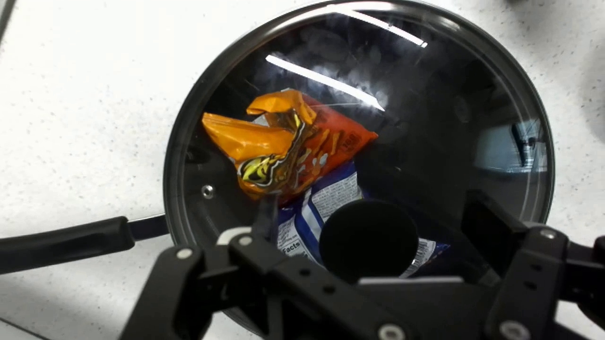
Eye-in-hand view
Point x=38, y=39 sits 10.9 inches from the camera.
Point x=90, y=146 sits 12.0 inches from the camera.
Point x=23, y=54 sits 11.0 inches from the camera.
Point x=133, y=92 sits 11.4 inches from the camera.
Point x=280, y=178 sits 9.4 inches from the camera.
Point x=374, y=101 sits 10.7 inches from the camera.
